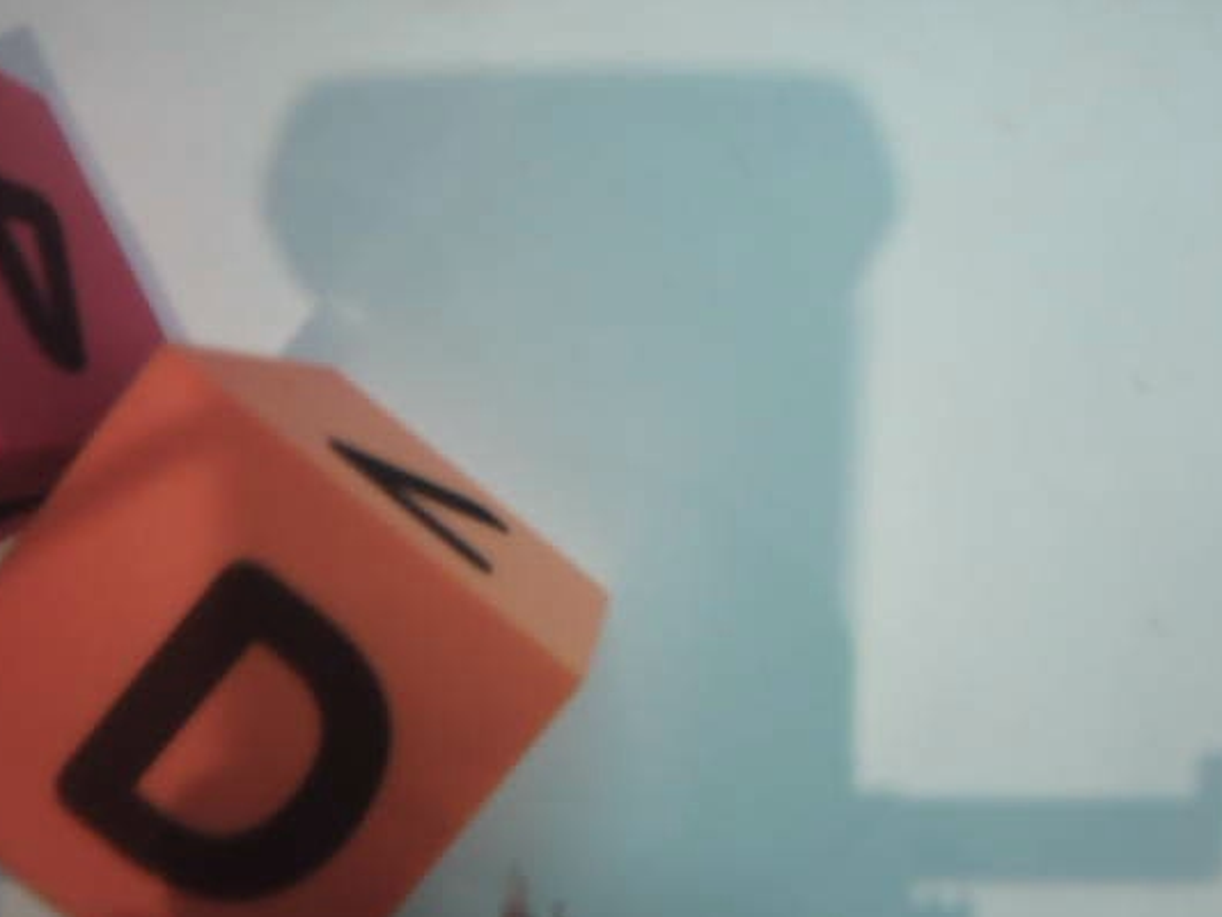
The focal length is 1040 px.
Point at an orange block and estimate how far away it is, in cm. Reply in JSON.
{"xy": [267, 649], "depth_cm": 10.1}
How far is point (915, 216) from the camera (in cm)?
14.5
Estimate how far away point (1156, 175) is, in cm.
14.4
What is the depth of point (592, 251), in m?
0.145
